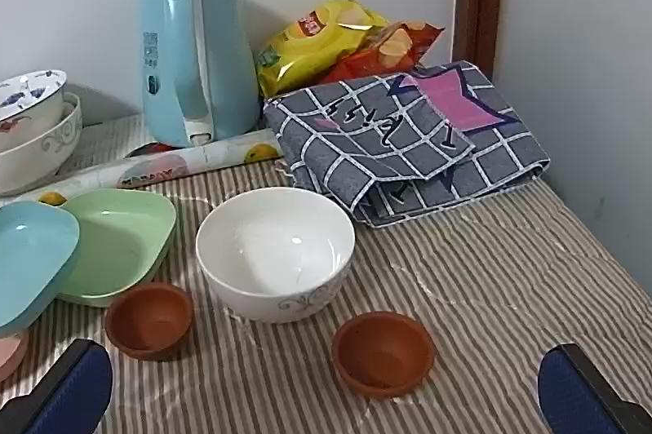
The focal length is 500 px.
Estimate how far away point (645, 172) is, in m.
0.504
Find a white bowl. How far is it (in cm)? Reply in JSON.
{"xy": [272, 250], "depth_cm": 42.4}
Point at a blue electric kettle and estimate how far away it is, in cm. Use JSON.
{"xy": [200, 77], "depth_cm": 48.1}
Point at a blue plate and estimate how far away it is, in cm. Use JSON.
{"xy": [0, 276], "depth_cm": 38.3}
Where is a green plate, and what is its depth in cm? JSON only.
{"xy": [127, 228], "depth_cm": 47.8}
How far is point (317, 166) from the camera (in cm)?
47.2
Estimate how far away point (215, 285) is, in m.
0.352
